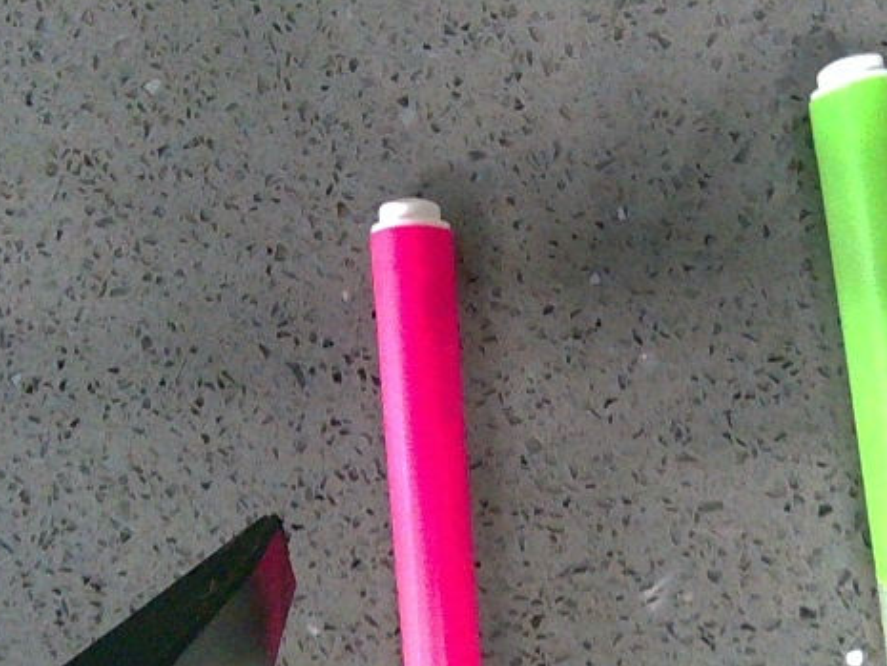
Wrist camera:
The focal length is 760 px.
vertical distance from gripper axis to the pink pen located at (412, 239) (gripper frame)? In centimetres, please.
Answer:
up 2.1 cm
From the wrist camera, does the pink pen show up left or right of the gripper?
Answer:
left
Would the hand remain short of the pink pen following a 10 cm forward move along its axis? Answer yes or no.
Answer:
no
